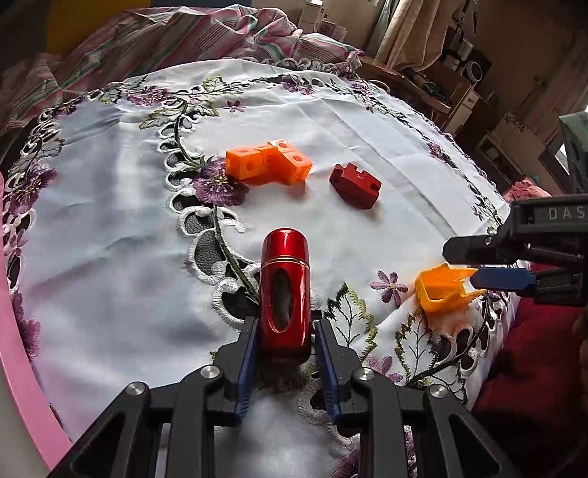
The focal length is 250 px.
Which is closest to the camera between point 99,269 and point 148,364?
Point 148,364.
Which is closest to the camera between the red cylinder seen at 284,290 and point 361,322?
The red cylinder seen at 284,290.
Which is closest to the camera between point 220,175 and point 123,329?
Point 123,329.
